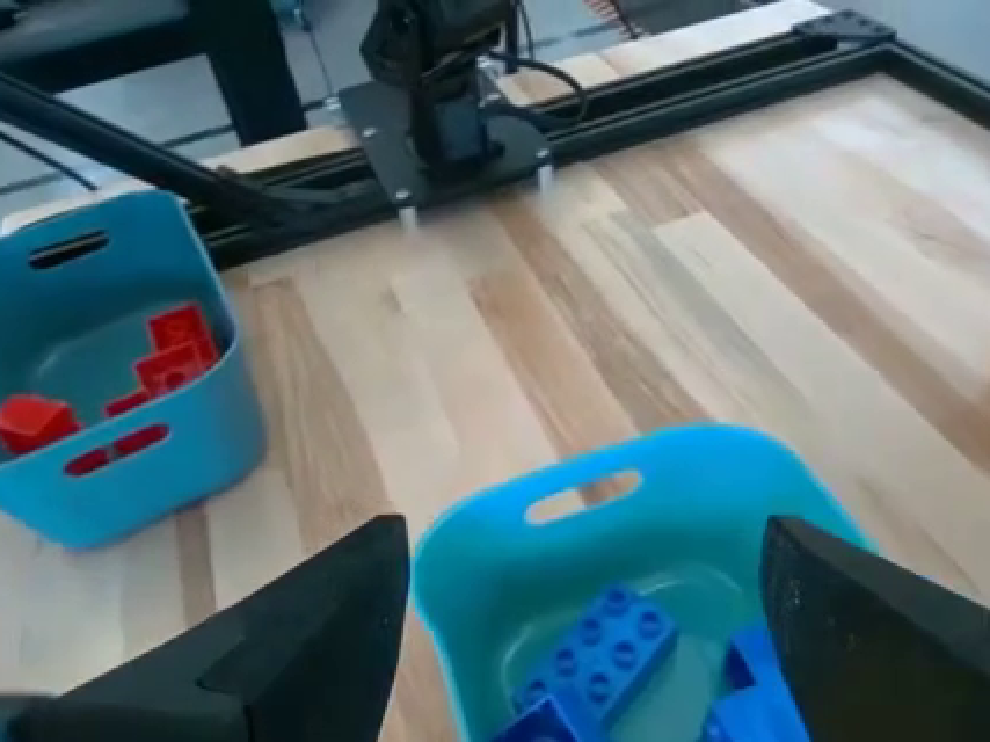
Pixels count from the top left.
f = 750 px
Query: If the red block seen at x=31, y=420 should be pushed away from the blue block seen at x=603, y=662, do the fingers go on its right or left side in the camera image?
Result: right
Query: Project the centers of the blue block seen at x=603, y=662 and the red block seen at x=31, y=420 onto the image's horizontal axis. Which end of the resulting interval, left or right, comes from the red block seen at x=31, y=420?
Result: left
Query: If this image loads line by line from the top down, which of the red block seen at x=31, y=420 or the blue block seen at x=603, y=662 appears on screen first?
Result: the red block
